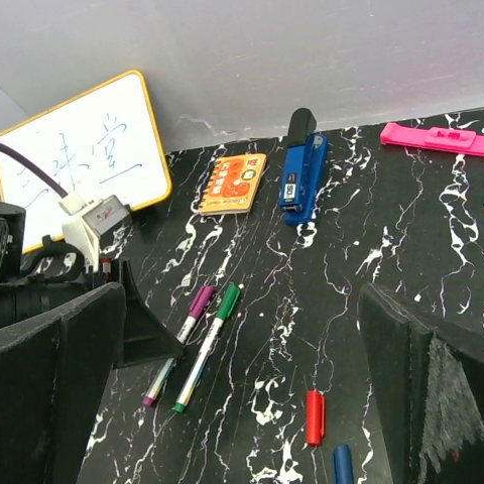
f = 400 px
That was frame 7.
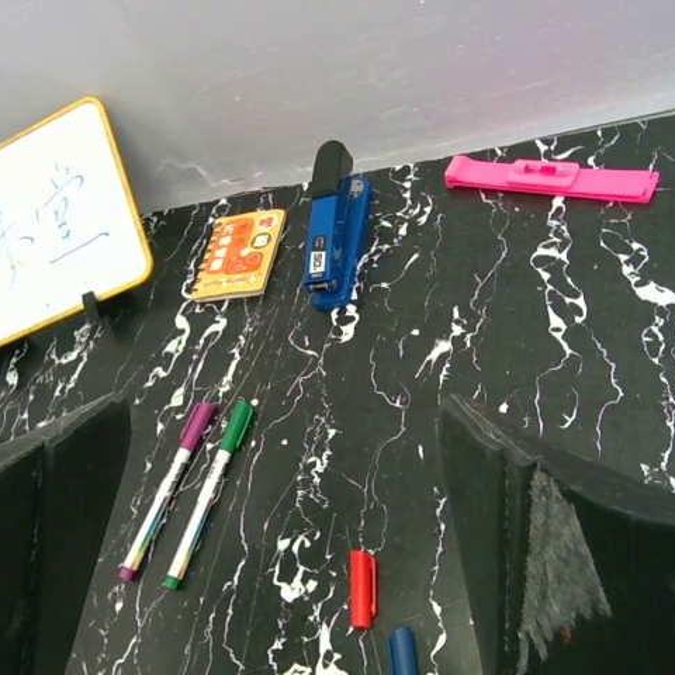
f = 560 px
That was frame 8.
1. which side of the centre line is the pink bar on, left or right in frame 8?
Right
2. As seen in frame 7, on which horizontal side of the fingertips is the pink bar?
Right
